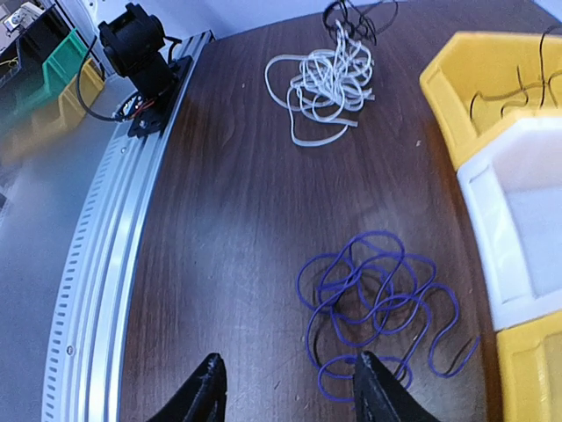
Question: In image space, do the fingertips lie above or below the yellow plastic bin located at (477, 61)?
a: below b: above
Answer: a

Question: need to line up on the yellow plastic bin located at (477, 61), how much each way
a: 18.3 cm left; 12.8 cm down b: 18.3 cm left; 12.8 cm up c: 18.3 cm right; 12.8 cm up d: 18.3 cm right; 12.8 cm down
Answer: c

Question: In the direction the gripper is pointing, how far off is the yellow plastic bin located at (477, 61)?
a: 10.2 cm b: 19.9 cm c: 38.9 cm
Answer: b

